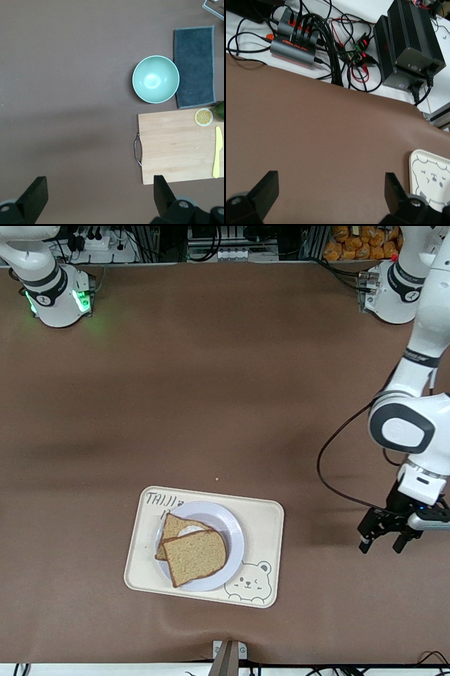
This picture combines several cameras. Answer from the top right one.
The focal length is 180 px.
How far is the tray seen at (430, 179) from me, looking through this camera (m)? Approximately 0.38 metres.
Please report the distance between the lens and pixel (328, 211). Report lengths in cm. Approximately 28 centimetres.
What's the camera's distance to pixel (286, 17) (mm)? Approximately 418 millimetres.
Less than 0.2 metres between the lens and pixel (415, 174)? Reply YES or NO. NO.
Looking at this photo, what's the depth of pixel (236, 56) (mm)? Approximately 356 millimetres.
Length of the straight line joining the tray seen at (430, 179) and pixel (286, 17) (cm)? Approximately 48 centimetres.
